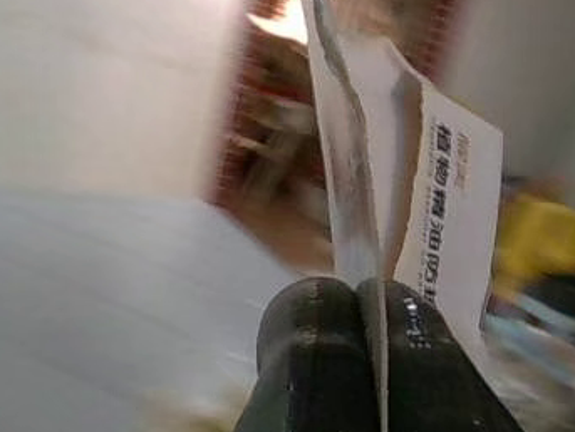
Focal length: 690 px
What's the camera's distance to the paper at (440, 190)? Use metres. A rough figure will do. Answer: 0.15 metres
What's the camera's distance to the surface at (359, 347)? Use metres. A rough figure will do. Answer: 0.07 metres
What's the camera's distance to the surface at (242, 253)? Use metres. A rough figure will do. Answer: 0.85 metres
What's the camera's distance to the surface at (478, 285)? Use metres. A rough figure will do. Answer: 0.16 metres
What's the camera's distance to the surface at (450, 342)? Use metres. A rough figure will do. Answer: 0.08 metres
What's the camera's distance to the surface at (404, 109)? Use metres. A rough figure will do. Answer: 0.14 metres
